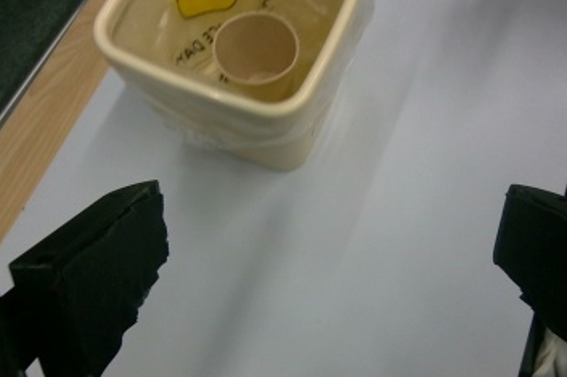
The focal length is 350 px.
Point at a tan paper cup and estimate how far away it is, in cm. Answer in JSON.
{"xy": [256, 48], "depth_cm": 34.5}
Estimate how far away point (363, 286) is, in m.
0.326
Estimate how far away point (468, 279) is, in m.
0.324
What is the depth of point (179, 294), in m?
0.331
